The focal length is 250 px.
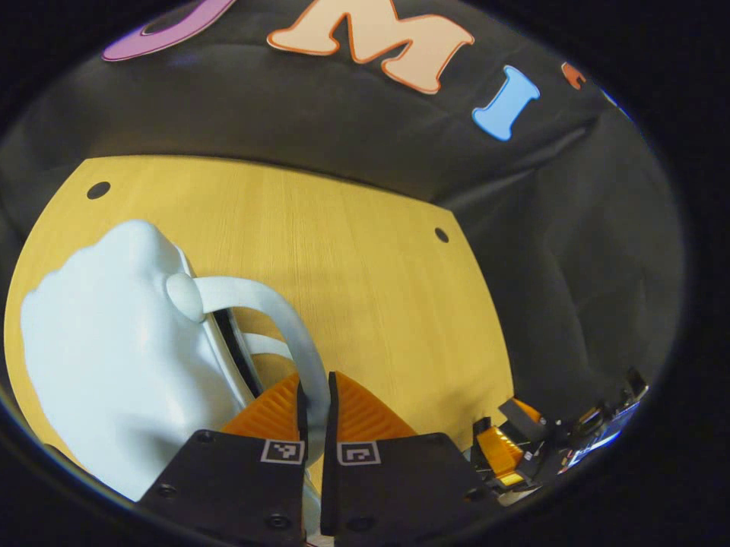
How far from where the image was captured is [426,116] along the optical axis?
413mm

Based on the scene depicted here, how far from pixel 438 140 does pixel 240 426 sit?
25.21 inches

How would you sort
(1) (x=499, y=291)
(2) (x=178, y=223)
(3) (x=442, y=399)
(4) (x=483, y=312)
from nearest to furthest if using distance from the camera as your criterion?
(2) (x=178, y=223)
(3) (x=442, y=399)
(4) (x=483, y=312)
(1) (x=499, y=291)

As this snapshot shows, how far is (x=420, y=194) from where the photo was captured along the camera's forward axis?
2.160 feet

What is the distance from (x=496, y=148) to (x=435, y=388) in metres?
0.68

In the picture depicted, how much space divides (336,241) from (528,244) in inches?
26.90

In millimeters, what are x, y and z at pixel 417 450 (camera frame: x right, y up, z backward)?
(21, -67, -60)

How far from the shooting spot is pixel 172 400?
0.08 metres

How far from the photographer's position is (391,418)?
89 mm

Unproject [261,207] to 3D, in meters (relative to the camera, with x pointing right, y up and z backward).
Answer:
(-0.189, 0.143, -0.411)

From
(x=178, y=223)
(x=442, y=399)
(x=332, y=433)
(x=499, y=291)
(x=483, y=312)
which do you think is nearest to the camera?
(x=332, y=433)

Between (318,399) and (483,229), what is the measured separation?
77.2 cm

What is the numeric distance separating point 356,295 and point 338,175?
0.34m

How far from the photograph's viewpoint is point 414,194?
656mm

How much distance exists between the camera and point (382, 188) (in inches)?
24.01

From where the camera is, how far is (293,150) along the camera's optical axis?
0.44 metres

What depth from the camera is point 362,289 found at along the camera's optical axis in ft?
1.41

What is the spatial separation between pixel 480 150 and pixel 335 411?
696 mm

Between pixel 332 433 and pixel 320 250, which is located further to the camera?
pixel 320 250

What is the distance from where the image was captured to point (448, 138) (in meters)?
0.48

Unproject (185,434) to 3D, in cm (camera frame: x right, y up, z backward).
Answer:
(-9.0, -9.9, -7.4)

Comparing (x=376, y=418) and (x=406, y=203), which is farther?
(x=406, y=203)

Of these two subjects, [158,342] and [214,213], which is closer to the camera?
[158,342]
